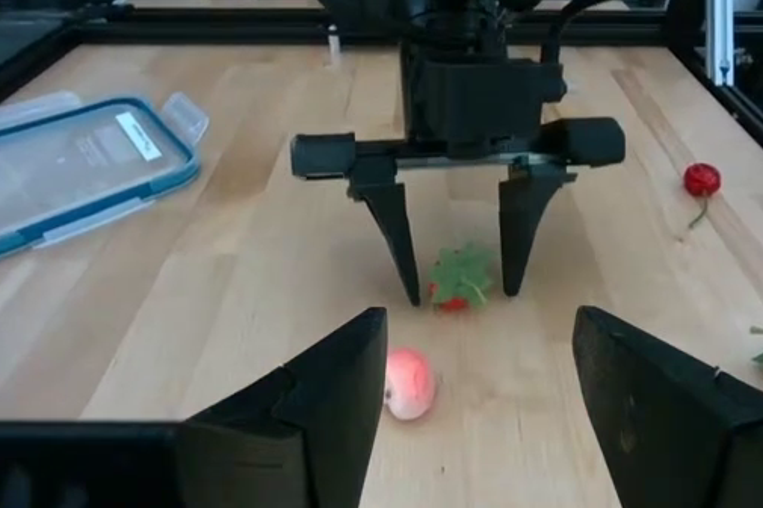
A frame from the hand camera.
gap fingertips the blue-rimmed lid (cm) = 40.9
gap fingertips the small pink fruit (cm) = 12.8
